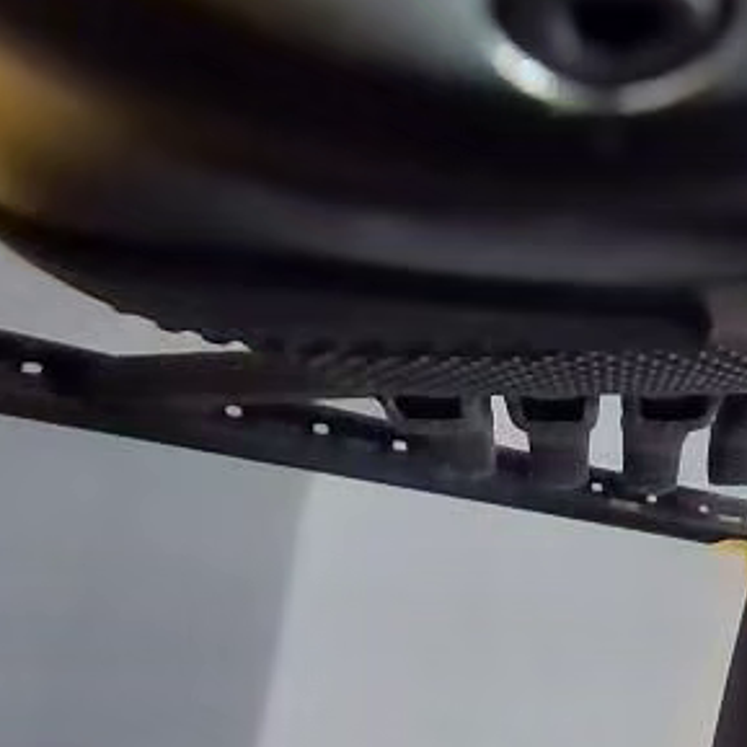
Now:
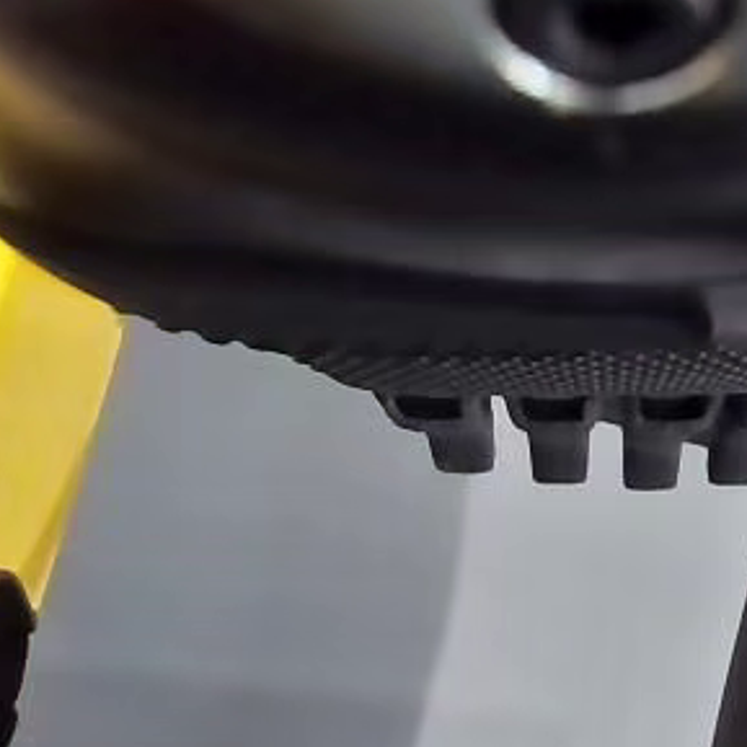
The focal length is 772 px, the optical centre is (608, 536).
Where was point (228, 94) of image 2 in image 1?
on the gripper
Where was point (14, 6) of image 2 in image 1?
on the gripper
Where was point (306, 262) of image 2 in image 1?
on the gripper
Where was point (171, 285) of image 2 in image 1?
on the gripper
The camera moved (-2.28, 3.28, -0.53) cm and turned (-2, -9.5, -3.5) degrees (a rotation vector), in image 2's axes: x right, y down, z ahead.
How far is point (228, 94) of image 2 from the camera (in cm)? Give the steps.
Same point in image 1: it moves with the camera, so can't triangulate
Depth: about 4.6 cm
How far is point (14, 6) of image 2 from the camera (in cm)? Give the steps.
Same point in image 1: it moves with the camera, so can't triangulate
Depth: about 4.3 cm
